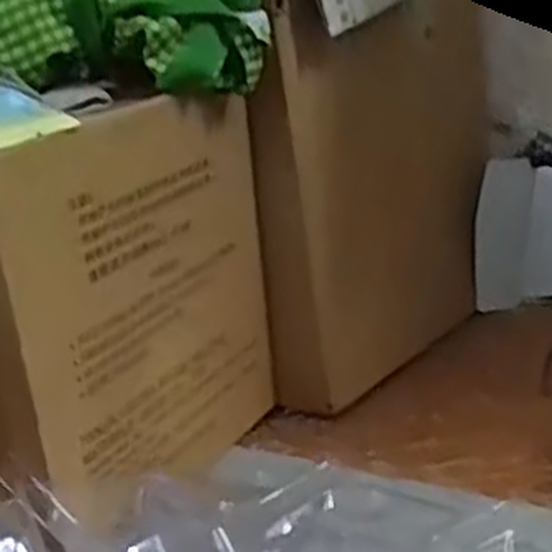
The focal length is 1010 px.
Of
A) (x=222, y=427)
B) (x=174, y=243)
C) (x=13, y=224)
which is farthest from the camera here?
(x=222, y=427)

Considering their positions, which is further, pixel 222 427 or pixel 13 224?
pixel 222 427

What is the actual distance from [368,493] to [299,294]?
7.88 inches

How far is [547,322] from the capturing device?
1.03m

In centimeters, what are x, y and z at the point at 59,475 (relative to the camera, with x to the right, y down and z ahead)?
(-13.0, 12.0, 59.7)

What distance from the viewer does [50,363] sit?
1.913 ft

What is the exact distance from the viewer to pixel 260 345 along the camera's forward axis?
0.82 metres

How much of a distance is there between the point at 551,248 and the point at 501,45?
21.3 centimetres

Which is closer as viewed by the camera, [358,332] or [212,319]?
[212,319]

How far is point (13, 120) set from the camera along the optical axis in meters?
0.60

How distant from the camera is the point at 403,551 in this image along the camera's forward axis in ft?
1.94

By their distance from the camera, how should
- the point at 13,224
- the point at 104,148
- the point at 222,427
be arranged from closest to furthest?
the point at 13,224
the point at 104,148
the point at 222,427

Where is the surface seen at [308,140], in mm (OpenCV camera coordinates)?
(24, -102, 772)

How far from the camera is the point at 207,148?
728 mm

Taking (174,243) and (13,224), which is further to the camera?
(174,243)

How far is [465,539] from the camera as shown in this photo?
24.02 inches

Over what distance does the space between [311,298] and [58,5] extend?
0.29m

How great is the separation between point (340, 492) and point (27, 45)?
36.0cm

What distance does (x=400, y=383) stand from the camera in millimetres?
908

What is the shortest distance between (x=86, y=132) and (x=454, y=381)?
1.540ft

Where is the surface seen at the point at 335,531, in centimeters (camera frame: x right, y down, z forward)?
(3.6, 15.3, 59.6)

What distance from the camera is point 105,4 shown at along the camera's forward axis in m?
0.67

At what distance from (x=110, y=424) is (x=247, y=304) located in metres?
0.19
